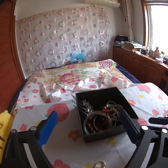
Operator: For the wooden cabinet at x=148, y=67 and the black open box at x=117, y=133, which is farther from the camera?
Robot: wooden cabinet
Operator: how far away is the spot at pixel x=87, y=23 from the camera in this shot
Measure in centimeters. Roughly is fine. Number only.
Robot: 157
Operator: Please give distance of the wooden cabinet at x=148, y=67 from the black open box at x=117, y=133. Measure in centimeters. Roughly is fine. Number only.
Robot: 143
